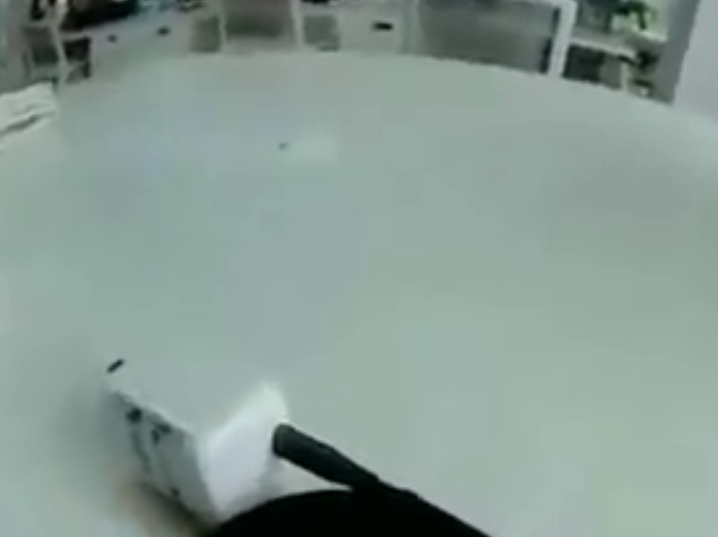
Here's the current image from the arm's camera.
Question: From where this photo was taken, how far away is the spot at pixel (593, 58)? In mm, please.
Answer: The distance between the lens and the spot at pixel (593, 58) is 2375 mm.

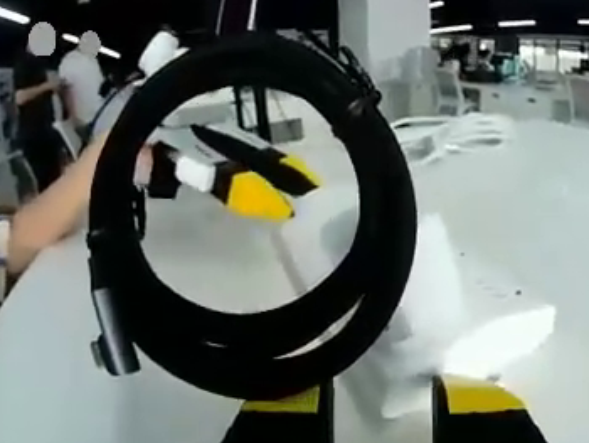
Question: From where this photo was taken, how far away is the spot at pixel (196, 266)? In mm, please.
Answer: The distance between the lens and the spot at pixel (196, 266) is 268 mm.

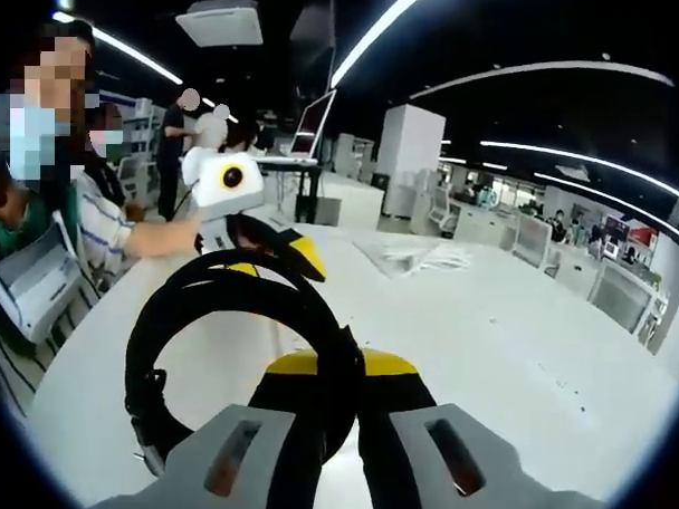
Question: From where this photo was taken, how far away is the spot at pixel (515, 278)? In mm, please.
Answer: The distance between the lens and the spot at pixel (515, 278) is 540 mm.

